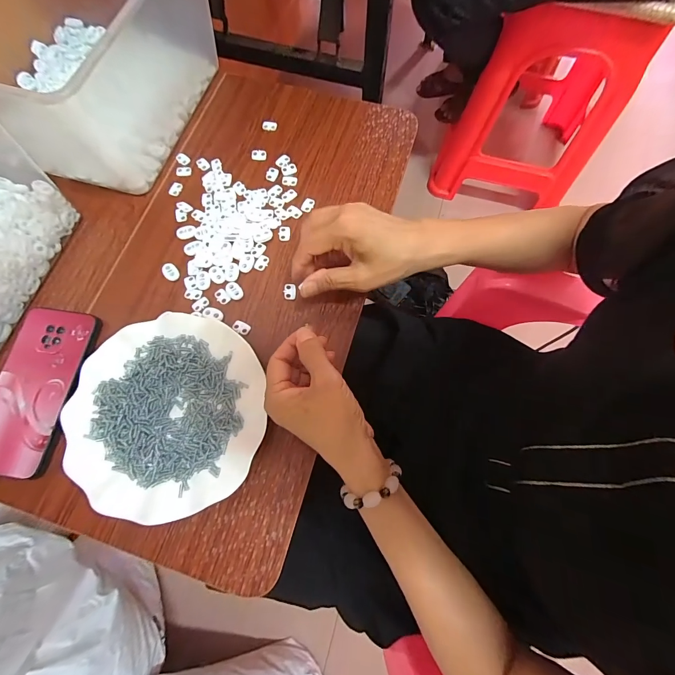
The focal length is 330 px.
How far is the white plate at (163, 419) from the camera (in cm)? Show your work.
Endpoints: (164, 312), (164, 524)
Real size ≈ 20.5 cm
Size in the image = 524 − 312 = 212 px
Depth = focal length × real size / size in the image = 330 × 20.5 / 212 = 31.9 cm
